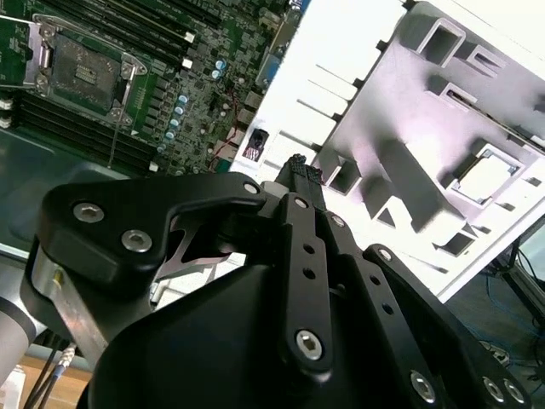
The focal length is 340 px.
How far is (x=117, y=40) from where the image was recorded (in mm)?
301

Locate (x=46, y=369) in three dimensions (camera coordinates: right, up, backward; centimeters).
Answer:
(-32.2, -23.9, -47.9)

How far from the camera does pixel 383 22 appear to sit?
30.9 cm

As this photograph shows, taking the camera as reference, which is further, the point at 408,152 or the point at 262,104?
the point at 408,152

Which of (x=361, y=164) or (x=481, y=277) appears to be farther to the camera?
(x=481, y=277)

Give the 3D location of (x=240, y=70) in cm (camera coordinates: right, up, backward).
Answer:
(-2.8, 12.4, -31.4)

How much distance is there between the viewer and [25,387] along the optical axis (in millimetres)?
832

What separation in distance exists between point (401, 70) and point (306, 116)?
0.335 feet

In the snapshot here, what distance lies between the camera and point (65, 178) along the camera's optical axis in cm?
33.3

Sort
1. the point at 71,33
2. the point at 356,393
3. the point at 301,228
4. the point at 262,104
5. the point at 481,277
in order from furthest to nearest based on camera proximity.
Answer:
1. the point at 481,277
2. the point at 71,33
3. the point at 262,104
4. the point at 301,228
5. the point at 356,393

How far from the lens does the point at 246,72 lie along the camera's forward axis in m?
0.32

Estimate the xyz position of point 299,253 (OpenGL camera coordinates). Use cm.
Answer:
(0.7, -1.3, -8.9)

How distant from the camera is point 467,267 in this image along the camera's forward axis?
0.47m

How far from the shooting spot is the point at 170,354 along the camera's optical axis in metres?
0.06

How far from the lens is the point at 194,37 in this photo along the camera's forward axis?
288 millimetres

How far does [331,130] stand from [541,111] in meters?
0.21

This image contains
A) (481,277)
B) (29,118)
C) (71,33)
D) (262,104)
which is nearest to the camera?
(262,104)

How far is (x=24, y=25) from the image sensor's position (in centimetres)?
29.7

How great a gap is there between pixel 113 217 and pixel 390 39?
12.67 inches

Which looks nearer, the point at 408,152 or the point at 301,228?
the point at 301,228

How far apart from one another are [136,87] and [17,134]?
0.14 meters

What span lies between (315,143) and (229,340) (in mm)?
329
